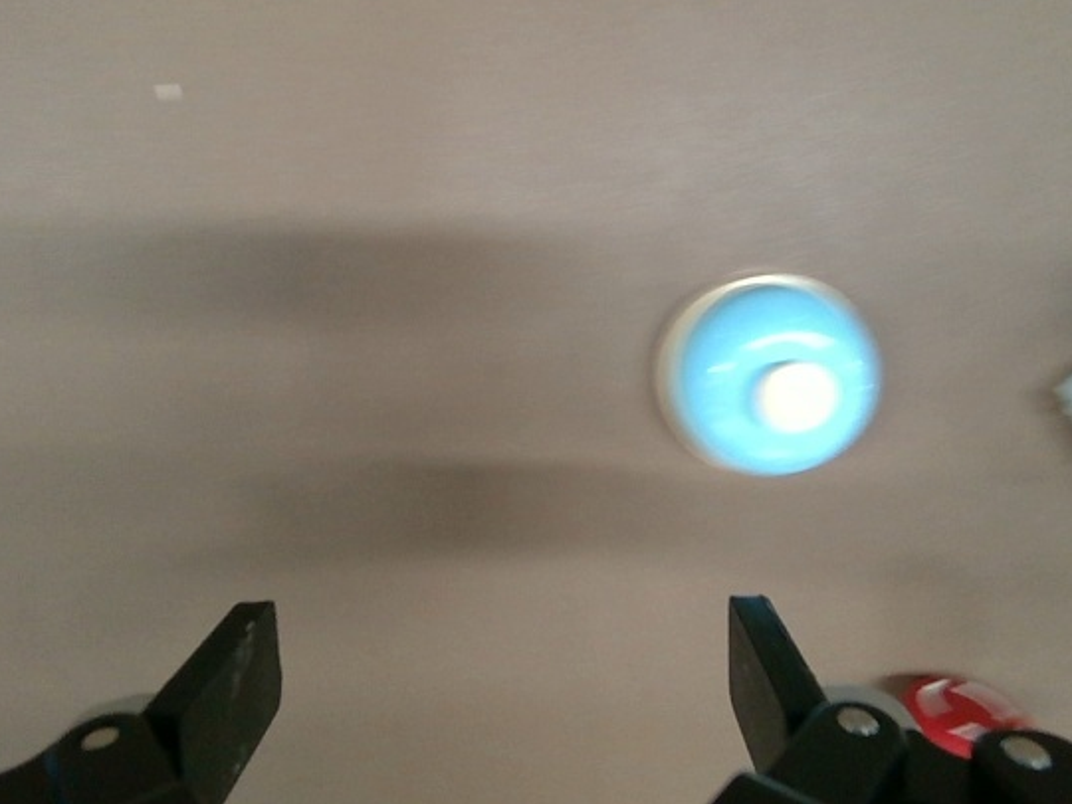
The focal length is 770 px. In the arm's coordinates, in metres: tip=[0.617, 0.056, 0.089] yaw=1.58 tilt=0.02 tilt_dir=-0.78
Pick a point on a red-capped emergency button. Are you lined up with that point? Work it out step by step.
Red-capped emergency button: at (952, 707)
Going straight down, the gripper lands at: (521, 476)
Offset right in the image ≈ 0.141 m
Offset up in the image ≈ -0.077 m
Image right, in the arm's axes = (cos(yaw), sin(yaw)) = (cos(1.58), sin(1.58)) = (-0.009, 1.000)
Image up, in the arm's axes = (-sin(yaw), cos(yaw)) = (-1.000, -0.009)
Move = offset right · image right + offset up · image up = 0.141 · (-0.009, 1.000) + (-0.077) · (-1.000, -0.009) = (0.076, 0.142) m
Goal = tip + move = (0.617, 0.056) + (0.076, 0.142) = (0.693, 0.198) m
Length of the move = √(0.076² + 0.142²) = 0.161 m
Lined up (within 0.02 m)? 0.161 ≥ 0.02, so no
